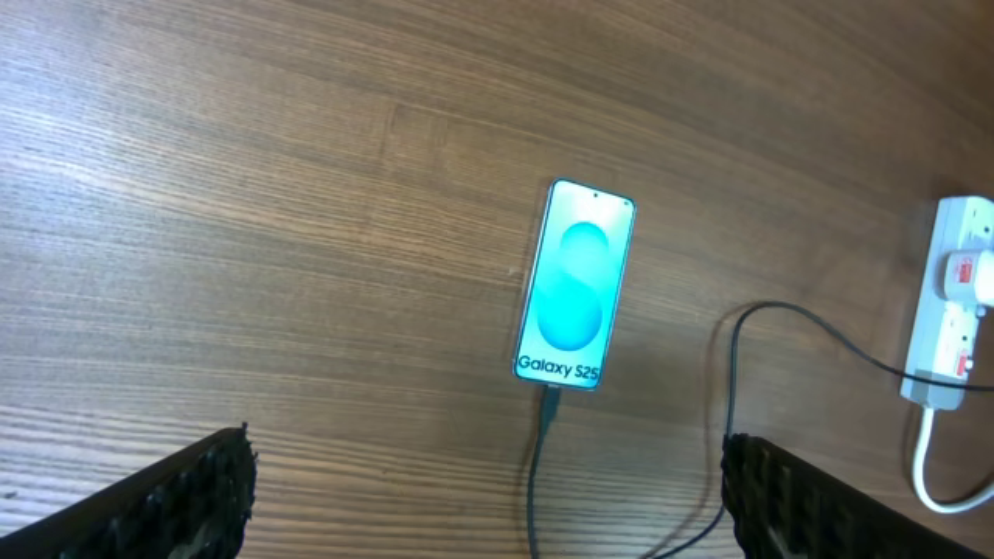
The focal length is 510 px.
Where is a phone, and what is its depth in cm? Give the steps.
Position in the image: (584, 235)
Edge pixels: (555, 383), (594, 188)
Size in pixels = sqrt((594 - 555)**2 + (383 - 188)**2) = 199 px
True size ~ 14.5 cm
Depth = focal length * true size / size in pixels = 510 * 14.5 / 199 = 37.2 cm
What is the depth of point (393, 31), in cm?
32.9
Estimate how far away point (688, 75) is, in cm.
40.2
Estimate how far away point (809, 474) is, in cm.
7.5
